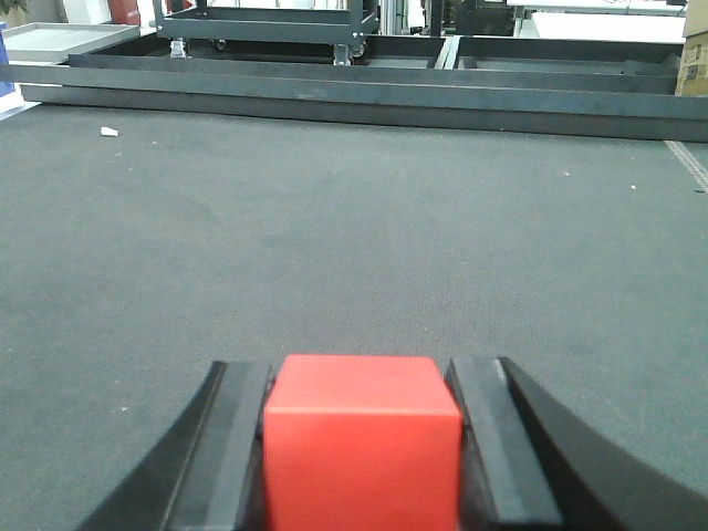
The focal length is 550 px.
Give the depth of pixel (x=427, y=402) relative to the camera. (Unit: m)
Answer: ~0.097 m
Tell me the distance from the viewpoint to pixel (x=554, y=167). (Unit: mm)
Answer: ~870 mm
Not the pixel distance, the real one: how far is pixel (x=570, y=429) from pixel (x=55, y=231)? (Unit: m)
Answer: ~0.752 m
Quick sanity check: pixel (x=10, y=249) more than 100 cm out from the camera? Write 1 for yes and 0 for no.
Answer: 0
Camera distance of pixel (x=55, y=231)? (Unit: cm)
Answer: ~71.1 cm
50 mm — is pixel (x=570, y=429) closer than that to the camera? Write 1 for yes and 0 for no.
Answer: 0
